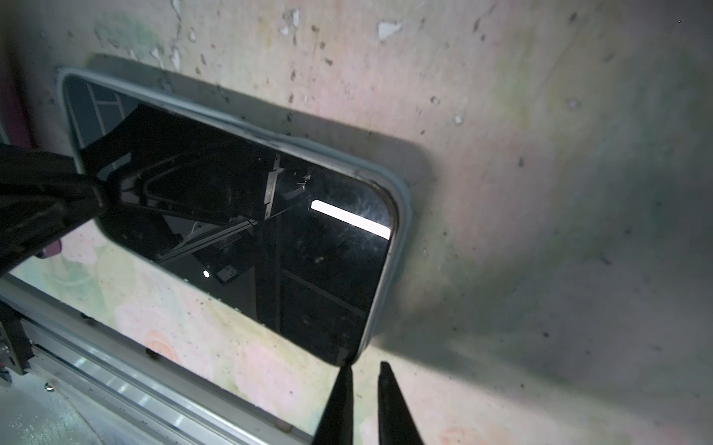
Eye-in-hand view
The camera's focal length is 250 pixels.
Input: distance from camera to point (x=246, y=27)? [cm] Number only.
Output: 8.3
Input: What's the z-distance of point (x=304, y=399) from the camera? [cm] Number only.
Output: 13.5
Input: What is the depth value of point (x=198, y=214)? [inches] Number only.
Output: 4.0
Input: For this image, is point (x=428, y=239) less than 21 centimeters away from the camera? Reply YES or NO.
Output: YES.
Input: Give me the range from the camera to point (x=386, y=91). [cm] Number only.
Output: 7.7
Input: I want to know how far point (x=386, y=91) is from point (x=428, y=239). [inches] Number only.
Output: 1.8
